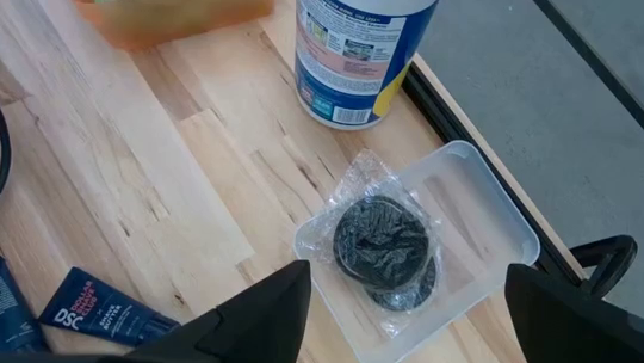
<question>Operator question: is the orange bin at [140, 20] on the right of the gripper? Write 1 for yes and 0 for no.</question>
<answer>0</answer>
<question>Find the left/right offset of the dark navy blue small tube at [90, 309] relative to the tips of the gripper.</question>
<answer>232 millimeters to the left.</answer>
<question>Determine, in the wrist camera frame, whether the TCP must shift up or down to point straight at the orange bin.</question>
<answer>Up.</answer>
